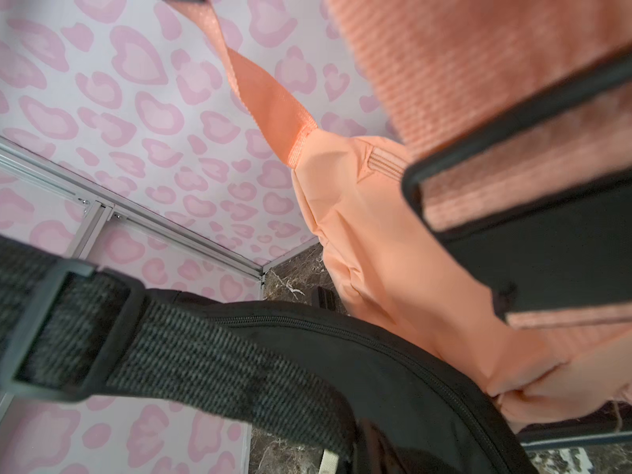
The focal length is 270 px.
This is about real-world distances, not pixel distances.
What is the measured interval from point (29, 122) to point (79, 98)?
9.6 cm

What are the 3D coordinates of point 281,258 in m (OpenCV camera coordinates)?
(-0.097, 0.056, 0.760)

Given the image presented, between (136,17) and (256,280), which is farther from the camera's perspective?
(256,280)

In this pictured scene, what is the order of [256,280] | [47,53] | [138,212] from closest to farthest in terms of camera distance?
[47,53], [138,212], [256,280]

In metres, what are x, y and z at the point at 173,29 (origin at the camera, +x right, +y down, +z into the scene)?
(-0.229, -0.311, 0.435)

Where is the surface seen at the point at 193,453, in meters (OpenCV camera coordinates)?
(-0.259, 0.428, 0.579)

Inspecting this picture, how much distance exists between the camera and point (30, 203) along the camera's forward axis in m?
0.498

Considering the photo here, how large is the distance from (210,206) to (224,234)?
92 mm

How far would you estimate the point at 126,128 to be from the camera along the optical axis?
52.5 cm

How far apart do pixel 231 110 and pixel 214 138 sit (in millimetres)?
74

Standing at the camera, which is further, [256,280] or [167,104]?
[256,280]

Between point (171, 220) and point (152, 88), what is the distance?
296 mm

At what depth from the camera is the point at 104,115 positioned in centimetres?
49.9

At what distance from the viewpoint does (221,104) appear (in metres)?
0.511

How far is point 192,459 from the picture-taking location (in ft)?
1.892

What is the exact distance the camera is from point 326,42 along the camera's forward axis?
406mm

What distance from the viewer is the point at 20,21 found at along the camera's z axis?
0.391 m

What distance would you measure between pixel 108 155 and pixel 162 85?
0.592 ft

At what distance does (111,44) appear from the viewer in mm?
441

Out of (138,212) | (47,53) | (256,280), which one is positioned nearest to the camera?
(47,53)

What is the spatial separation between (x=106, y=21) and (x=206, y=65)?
0.481 feet

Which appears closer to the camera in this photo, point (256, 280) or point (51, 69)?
point (51, 69)

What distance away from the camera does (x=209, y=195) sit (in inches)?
25.95
